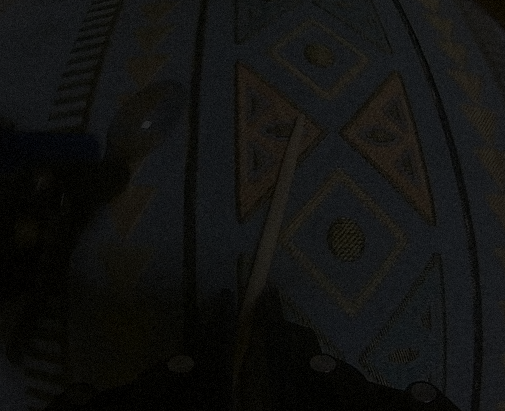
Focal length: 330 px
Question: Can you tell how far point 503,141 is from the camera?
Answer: 15.2 centimetres

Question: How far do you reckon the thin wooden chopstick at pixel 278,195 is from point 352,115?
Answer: 5.9 centimetres

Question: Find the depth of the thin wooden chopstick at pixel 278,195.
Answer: 14.4 centimetres

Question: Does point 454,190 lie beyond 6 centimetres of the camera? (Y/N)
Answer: Y

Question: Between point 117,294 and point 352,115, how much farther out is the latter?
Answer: 2.3 centimetres

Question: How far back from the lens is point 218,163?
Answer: 15.1 centimetres

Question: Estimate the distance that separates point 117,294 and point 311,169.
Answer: 10.5 centimetres

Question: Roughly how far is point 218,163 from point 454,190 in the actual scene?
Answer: 11.9 centimetres

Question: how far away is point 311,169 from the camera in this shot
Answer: 14.8 centimetres

